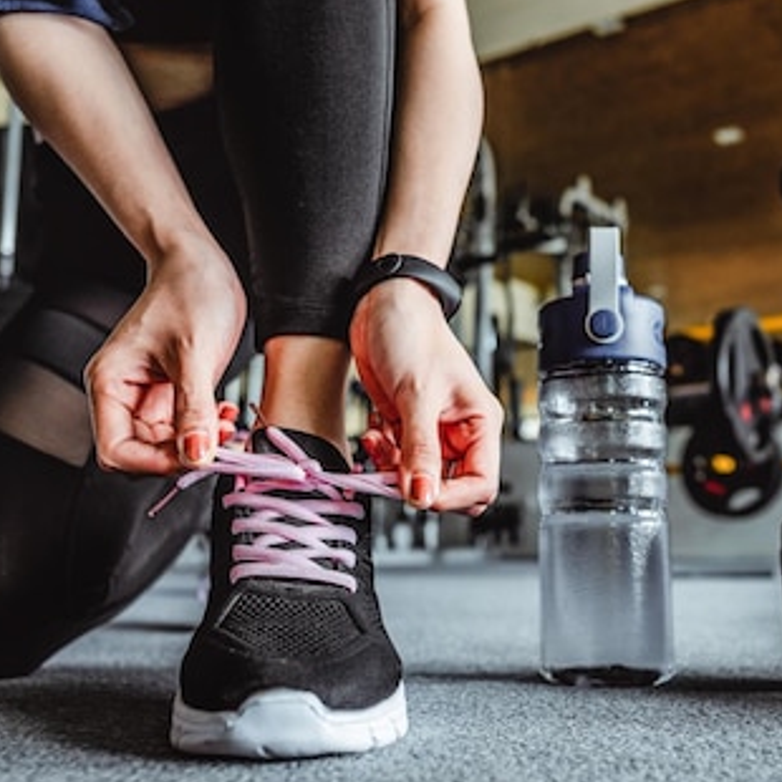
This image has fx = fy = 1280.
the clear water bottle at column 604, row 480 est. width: 3.0 inches
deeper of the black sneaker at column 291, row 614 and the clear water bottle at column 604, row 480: The clear water bottle
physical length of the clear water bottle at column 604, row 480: 10.8 inches
